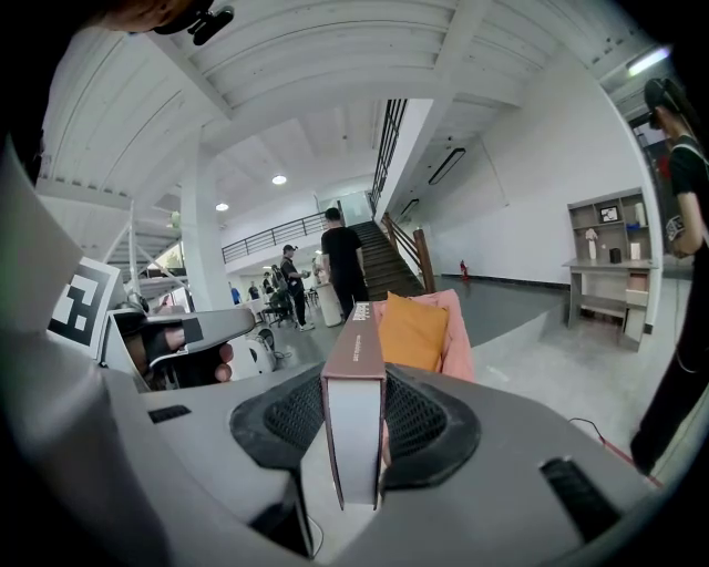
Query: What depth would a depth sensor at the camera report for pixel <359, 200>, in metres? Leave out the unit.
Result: 6.82
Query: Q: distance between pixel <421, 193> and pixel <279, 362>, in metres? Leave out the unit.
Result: 5.00
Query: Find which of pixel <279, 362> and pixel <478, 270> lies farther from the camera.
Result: pixel <478, 270>
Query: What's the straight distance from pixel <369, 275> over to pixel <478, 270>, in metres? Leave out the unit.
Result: 2.39
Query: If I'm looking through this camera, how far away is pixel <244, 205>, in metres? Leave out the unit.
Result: 6.36
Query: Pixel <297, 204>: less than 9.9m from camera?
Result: yes
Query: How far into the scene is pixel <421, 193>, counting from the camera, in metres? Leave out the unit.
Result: 4.17
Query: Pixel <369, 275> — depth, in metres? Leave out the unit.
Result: 3.87
